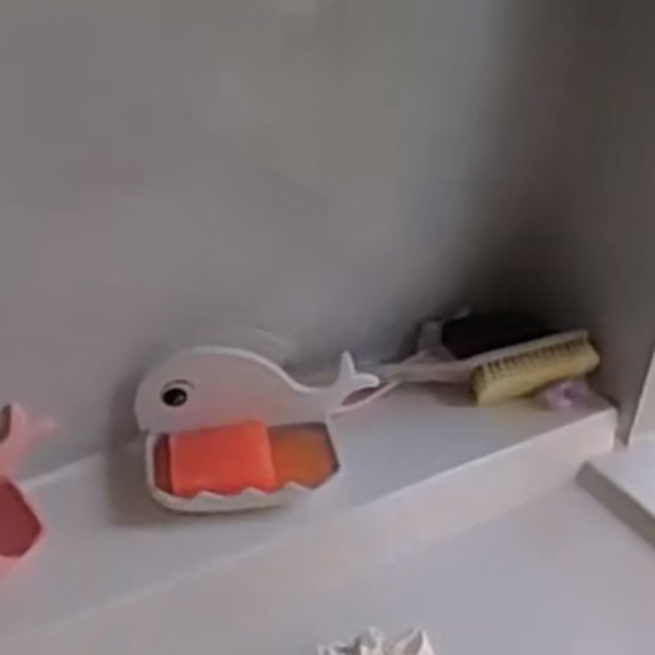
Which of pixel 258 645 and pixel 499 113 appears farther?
pixel 499 113

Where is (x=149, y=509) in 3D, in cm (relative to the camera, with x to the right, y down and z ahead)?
(-11.1, 11.3, 74.5)

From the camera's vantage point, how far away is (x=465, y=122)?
0.841m

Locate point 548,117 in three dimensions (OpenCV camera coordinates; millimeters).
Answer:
(146, -139, 834)

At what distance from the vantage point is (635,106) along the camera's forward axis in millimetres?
805

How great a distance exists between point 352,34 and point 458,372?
24.6 centimetres

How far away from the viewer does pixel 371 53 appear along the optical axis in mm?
808

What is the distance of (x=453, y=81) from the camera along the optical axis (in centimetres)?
82.8

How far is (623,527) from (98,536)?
37.1 cm

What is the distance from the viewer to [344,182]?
2.741 feet

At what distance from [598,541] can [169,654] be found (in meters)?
0.318

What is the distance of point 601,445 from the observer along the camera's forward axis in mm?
893

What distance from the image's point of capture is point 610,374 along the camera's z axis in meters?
0.888

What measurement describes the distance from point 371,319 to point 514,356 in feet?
0.347

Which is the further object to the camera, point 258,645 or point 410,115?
point 410,115

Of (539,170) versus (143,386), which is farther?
(539,170)

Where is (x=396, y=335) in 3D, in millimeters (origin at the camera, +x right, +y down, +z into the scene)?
(50, 7, 901)

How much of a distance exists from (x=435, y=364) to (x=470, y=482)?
91 mm

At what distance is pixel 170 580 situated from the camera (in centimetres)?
72.5

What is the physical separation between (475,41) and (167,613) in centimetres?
41.8

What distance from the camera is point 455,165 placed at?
0.852 m
